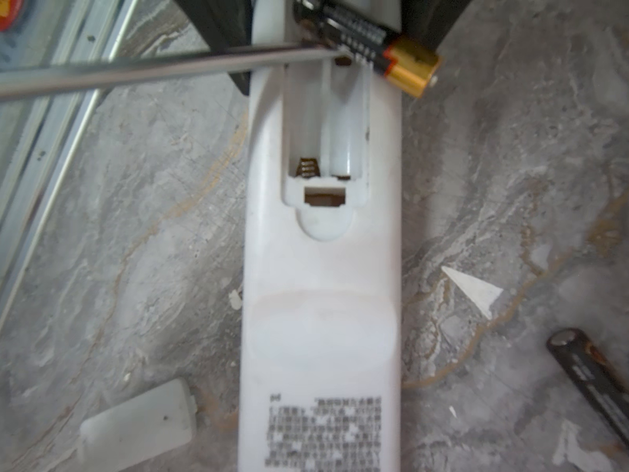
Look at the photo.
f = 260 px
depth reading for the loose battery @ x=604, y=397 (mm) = 65
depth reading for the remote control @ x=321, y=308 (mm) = 78
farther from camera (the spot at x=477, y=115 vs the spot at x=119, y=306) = spot at x=119, y=306
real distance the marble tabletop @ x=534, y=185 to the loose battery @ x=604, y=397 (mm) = 57
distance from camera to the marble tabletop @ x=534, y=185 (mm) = 81
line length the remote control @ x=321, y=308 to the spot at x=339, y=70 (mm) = 69
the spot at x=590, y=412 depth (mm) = 73
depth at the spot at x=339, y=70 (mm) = 82
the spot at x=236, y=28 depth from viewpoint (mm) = 70
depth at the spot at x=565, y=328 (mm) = 76
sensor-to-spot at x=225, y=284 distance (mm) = 122
